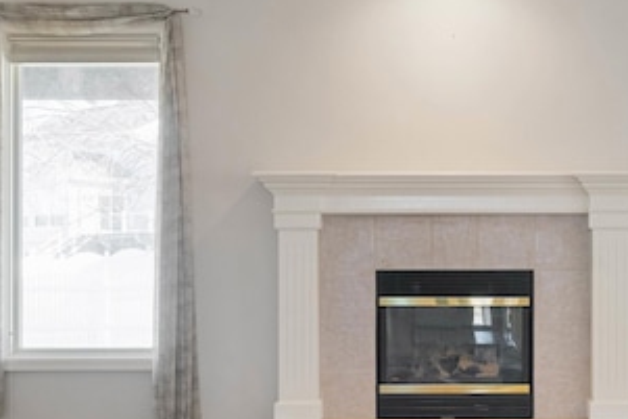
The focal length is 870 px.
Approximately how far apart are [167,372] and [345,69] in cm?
189

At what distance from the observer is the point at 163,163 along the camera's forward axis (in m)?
4.85

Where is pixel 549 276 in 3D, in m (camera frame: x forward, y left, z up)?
(4.63, -1.29, -0.37)

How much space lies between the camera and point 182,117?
4.87 metres

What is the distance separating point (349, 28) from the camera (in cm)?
487

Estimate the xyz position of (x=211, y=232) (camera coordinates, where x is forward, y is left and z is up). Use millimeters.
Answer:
(4928, 546, -128)

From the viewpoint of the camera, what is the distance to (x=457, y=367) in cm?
473

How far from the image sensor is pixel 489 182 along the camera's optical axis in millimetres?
4552

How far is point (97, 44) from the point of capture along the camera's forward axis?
5.07 m

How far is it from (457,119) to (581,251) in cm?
99

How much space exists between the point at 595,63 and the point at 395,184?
1.30 m

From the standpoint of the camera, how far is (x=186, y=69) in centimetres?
498

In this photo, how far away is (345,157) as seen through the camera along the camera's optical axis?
4.84m

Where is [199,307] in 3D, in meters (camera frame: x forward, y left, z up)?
(4.91, 0.61, -0.54)

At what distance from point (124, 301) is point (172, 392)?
602 mm

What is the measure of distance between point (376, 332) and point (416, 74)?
1.44 metres

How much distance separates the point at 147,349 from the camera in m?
5.00

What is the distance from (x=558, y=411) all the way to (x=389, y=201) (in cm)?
148
